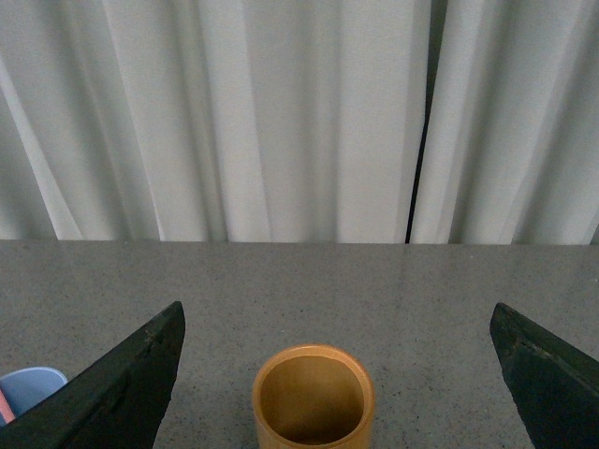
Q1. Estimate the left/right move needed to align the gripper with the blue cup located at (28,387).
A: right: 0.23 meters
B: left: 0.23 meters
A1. B

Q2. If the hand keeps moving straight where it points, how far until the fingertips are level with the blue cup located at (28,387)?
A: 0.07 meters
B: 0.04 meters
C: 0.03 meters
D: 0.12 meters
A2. D

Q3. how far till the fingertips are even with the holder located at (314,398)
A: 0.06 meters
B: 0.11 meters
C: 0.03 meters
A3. B

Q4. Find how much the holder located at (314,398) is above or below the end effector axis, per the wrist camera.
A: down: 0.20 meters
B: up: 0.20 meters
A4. A

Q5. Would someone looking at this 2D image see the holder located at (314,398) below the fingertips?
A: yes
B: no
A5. A

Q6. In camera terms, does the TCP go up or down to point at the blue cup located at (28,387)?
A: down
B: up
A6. A

